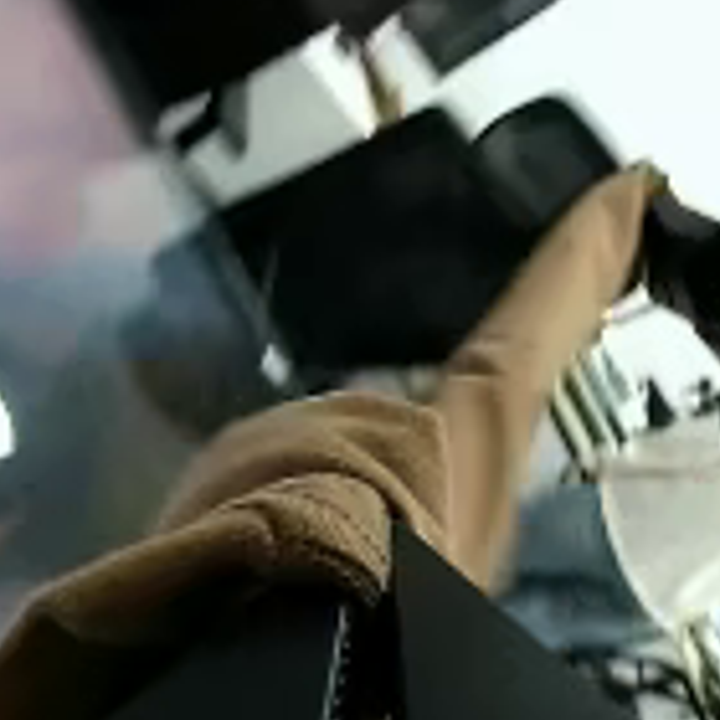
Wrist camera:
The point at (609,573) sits 2476 millimetres from the camera.
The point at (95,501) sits 857 millimetres from the camera.
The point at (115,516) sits 874 millimetres from the camera.
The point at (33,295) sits 912 millimetres from the camera.
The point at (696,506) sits 2424 millimetres from the camera.
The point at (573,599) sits 2505 millimetres from the camera.
